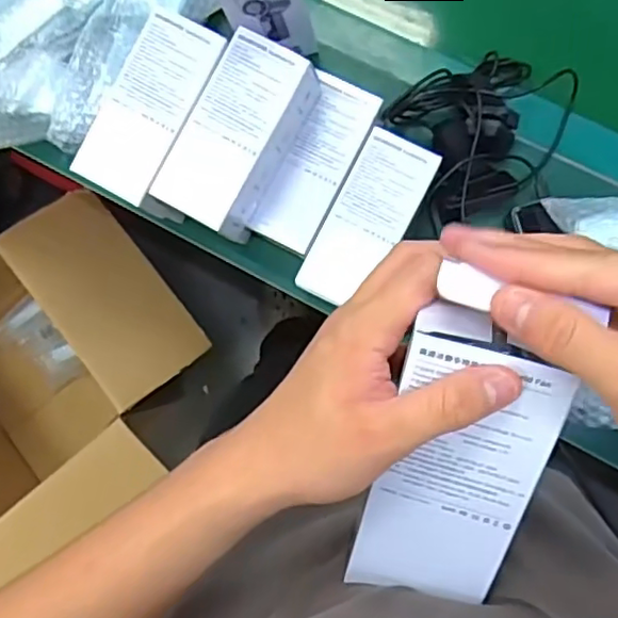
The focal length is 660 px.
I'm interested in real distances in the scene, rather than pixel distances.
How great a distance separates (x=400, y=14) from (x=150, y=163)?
0.316 meters

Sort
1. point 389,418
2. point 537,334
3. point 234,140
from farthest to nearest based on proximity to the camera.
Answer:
point 234,140
point 389,418
point 537,334

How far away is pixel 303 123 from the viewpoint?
0.617 meters

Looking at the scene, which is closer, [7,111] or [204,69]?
[204,69]

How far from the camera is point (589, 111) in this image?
0.715 metres

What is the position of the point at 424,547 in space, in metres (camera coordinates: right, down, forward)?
(0.061, 0.125, 0.343)

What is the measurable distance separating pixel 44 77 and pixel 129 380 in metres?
0.605

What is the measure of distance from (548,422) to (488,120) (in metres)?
0.396

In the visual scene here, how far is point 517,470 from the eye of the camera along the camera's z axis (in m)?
0.293

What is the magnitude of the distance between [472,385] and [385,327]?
0.152ft

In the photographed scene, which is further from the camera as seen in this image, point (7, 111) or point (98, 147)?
point (7, 111)

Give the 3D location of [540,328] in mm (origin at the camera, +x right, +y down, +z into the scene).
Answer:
(85, 7, 242)

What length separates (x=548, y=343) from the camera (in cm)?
24.0

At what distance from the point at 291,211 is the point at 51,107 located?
0.280 meters

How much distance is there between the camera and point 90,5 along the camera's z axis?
0.648 metres

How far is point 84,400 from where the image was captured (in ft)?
4.918

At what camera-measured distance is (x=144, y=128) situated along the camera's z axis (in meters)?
0.570

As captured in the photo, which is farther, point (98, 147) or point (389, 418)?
point (98, 147)

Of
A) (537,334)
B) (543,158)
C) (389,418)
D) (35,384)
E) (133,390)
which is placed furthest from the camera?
(35,384)

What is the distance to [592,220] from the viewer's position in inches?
22.05

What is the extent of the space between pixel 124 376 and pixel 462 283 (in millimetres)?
986

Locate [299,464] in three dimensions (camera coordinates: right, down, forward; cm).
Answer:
(-0.4, 6.9, 29.3)

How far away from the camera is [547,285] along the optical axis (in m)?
0.248
